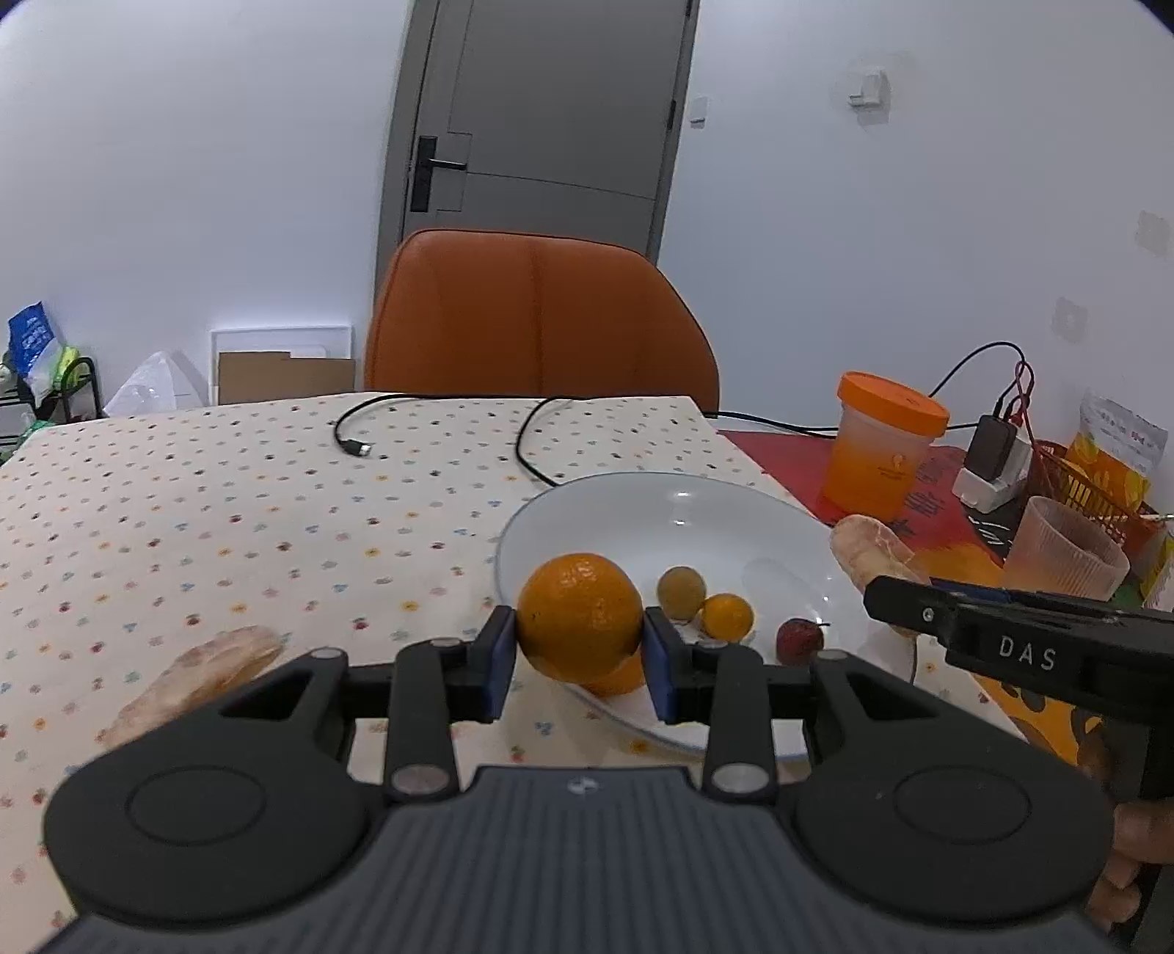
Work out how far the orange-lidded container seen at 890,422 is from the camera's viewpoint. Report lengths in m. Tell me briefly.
Measured from the camera, the orange-lidded container seen at 890,422 is 0.366 m away.
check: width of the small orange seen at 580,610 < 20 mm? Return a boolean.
false
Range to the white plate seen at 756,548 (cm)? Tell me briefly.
Looking through the camera, the white plate seen at 756,548 is about 31.0 cm away.
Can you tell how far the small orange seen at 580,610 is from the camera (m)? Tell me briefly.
The range from the camera to the small orange seen at 580,610 is 0.136 m.
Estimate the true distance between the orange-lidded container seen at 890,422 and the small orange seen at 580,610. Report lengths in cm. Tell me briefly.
Straight-line distance, the orange-lidded container seen at 890,422 to the small orange seen at 580,610: 33.9 cm.
